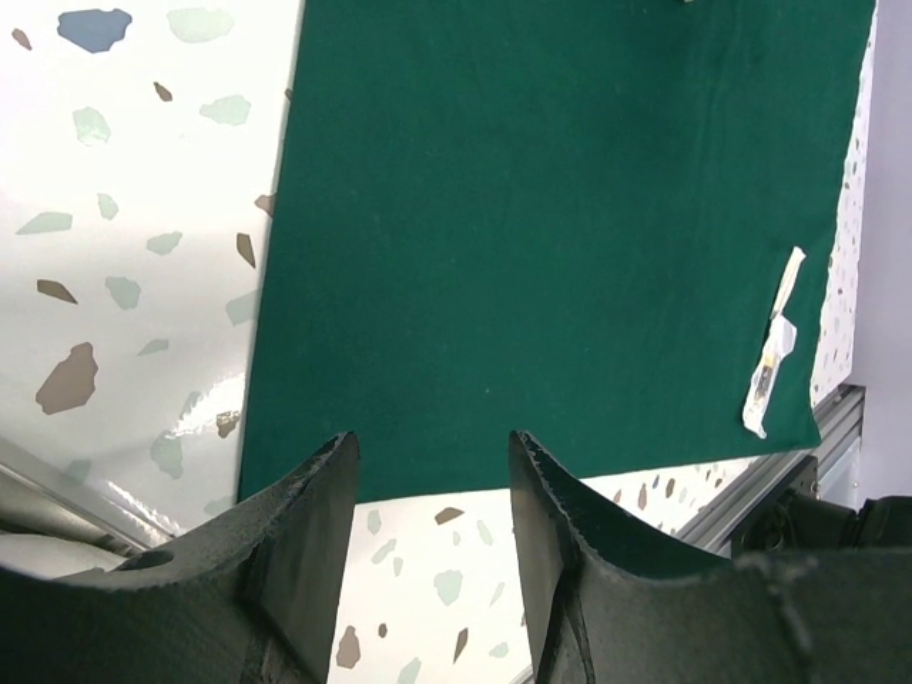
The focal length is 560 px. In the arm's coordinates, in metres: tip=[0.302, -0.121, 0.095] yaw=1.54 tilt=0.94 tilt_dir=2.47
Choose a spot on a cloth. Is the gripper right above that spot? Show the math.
Cloth: pixel (546, 203)
Spot straight below the gripper: (299, 385)
Gap right in the picture ≈ 0.139 m
Gap up in the picture ≈ 0.079 m
Picture right, in the arm's axes = (cos(yaw), sin(yaw)) = (cos(1.54), sin(1.54)) = (0.031, 1.000)
Picture up, in the arm's axes = (-sin(yaw), cos(yaw)) = (-1.000, 0.031)
Move = gap right * picture right + gap up * picture up = 0.139 * (0.031, 1.000) + 0.079 * (-1.000, 0.031) = (-0.075, 0.141) m
Target = tip + move = (0.302, -0.121) + (-0.075, 0.141) = (0.227, 0.020) m
Distance to move = sqrt((-0.075)^2 + 0.141^2) = 0.160 m
Lined up (within 0.02 m)? 0.160 >= 0.02, so no
